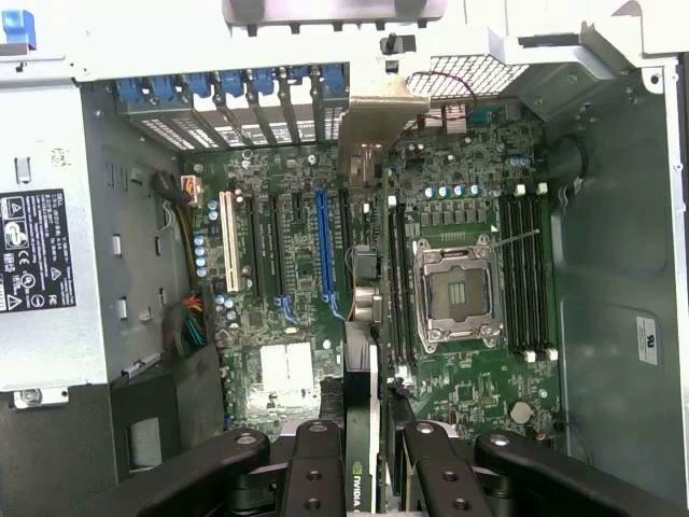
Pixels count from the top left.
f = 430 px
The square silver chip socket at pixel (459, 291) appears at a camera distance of 38.1cm.
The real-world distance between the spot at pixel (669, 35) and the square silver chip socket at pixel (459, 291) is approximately 22.6cm.
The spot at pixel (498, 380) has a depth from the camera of 38.7cm.
